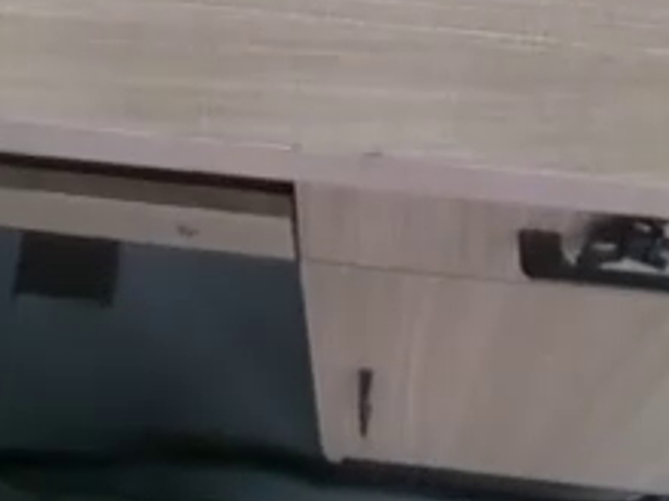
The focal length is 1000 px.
Query: dist the surface at (655, 233) to the surface at (368, 337)?
Result: 9.3 inches
Query: ok so the surface at (655, 233) and the surface at (484, 368), which one is further away from the camera in this shot
Result: the surface at (484, 368)
Query: What is the distance between the surface at (554, 429) and the surface at (484, 368), measured point to point?
Result: 5.8 inches
